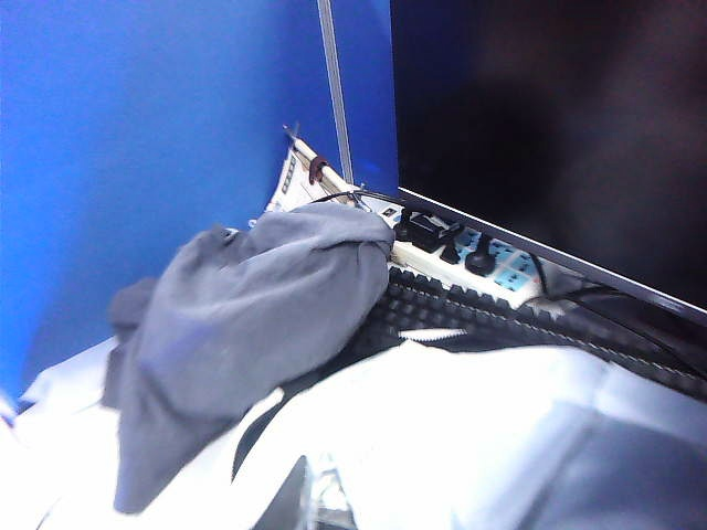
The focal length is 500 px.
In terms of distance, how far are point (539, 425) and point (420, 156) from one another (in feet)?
1.01

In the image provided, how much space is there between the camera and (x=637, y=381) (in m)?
0.44

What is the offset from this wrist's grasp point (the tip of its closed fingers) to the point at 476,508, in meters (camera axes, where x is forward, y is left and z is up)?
(0.269, -0.093, -0.140)

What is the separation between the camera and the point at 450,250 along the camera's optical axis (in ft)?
2.32

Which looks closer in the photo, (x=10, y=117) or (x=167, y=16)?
(x=10, y=117)

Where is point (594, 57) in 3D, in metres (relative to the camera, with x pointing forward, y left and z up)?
(0.376, -0.175, 0.153)

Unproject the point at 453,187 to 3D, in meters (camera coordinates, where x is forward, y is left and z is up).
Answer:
(0.562, -0.105, 0.085)

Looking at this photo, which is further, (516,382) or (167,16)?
(167,16)

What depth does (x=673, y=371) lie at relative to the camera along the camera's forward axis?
48.5 centimetres

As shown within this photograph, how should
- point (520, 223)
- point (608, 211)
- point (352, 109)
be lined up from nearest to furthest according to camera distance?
point (608, 211)
point (520, 223)
point (352, 109)

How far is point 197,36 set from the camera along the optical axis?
23.54 inches

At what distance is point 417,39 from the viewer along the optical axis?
47.9 cm

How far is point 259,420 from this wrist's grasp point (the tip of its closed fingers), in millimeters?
388

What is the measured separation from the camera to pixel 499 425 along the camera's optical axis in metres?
0.43

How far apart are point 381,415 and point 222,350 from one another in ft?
0.50

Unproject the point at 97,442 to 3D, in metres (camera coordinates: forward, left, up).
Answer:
(0.517, 0.268, -0.183)

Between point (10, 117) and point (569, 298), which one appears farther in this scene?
point (569, 298)

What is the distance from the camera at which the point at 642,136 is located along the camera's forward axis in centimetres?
38.5

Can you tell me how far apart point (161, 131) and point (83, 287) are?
0.21 m

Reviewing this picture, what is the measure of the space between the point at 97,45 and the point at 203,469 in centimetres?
43.7

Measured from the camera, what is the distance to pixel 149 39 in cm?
55.8

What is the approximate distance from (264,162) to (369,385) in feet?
1.37

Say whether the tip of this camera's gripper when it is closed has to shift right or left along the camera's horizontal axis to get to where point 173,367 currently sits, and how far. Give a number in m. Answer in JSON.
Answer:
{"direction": "left", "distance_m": 0.162}

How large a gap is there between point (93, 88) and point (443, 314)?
1.497ft

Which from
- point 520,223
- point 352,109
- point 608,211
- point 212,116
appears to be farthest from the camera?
point 352,109

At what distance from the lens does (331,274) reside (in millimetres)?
459

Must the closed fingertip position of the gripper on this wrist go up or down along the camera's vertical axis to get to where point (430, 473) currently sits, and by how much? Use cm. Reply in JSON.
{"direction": "down", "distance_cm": 13.0}
